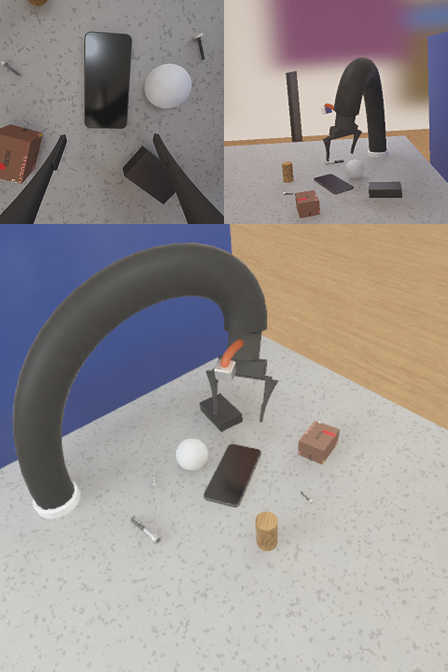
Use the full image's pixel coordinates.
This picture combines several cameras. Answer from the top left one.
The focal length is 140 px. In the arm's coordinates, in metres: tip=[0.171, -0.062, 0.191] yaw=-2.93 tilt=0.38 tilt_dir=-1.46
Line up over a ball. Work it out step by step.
Ball: at (167, 86)
Where the gripper would land: (107, 115)
Gap right in the image: about 0.078 m
Gap up in the image: about 0.051 m
Image right, in the arm's axes = (cos(yaw), sin(yaw)) = (cos(-2.93), sin(-2.93)) = (-0.978, -0.210)
Image up, in the arm's axes = (-sin(yaw), cos(yaw)) = (0.210, -0.978)
Move = gap right * image right + gap up * image up = 0.078 * (-0.978, -0.210) + 0.051 * (0.210, -0.978) = (-0.066, -0.066) m
Target = tip + move = (0.171, -0.062) + (-0.066, -0.066) = (0.105, -0.128) m
Length of the move = sqrt((-0.066)^2 + (-0.066)^2) = 0.093 m
Lined up to begin with (within 0.02 m)? 0.093 >= 0.02, so no
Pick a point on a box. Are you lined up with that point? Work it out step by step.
Box: at (149, 175)
Where the gripper would land: (107, 115)
Gap right in the image: about 0.073 m
Gap up in the image: about -0.107 m
Image right, in the arm's axes = (cos(yaw), sin(yaw)) = (cos(-2.93), sin(-2.93)) = (-0.978, -0.210)
Image up, in the arm's axes = (-sin(yaw), cos(yaw)) = (0.210, -0.978)
Move = gap right * image right + gap up * image up = 0.073 * (-0.978, -0.210) + (-0.107) * (0.210, -0.978) = (-0.094, 0.089) m
Target = tip + move = (0.171, -0.062) + (-0.094, 0.089) = (0.077, 0.027) m
Length of the move = sqrt((-0.094)^2 + 0.089^2) = 0.129 m
Lined up (within 0.02 m)? 0.129 >= 0.02, so no
